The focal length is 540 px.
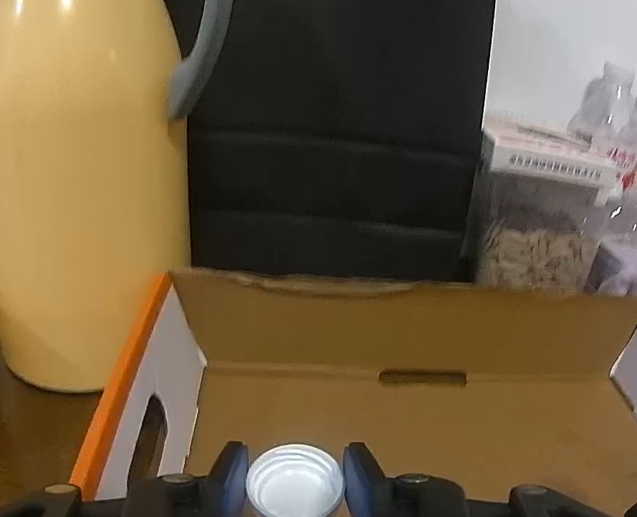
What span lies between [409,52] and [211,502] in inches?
13.58

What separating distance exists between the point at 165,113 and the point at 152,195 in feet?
0.15

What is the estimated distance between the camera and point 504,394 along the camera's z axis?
329mm

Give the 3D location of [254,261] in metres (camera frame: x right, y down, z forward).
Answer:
(-0.052, 0.002, 0.433)

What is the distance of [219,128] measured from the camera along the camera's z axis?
401 mm

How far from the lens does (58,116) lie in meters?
0.24

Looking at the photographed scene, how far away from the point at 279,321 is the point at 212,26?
171mm

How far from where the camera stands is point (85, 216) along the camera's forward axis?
0.862 ft

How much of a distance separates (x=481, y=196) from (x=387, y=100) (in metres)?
0.11

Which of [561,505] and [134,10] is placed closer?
[561,505]

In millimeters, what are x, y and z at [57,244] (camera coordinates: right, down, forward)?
(-138, -10, 262)

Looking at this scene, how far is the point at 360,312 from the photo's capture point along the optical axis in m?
0.32

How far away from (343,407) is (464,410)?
76 mm

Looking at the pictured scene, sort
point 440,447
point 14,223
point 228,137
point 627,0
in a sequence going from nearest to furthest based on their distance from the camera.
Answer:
point 14,223 < point 440,447 < point 228,137 < point 627,0

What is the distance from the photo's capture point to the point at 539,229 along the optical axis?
407mm

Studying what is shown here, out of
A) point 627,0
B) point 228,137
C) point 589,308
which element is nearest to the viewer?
point 589,308

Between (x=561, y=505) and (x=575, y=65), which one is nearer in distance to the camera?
(x=561, y=505)

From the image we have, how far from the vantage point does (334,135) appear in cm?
39.8

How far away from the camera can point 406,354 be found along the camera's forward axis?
331 mm

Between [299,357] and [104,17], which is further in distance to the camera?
[299,357]

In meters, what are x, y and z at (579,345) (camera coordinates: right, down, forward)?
(0.179, 0.055, 0.334)

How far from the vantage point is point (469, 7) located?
0.34 meters

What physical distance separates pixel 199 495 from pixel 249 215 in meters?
0.33
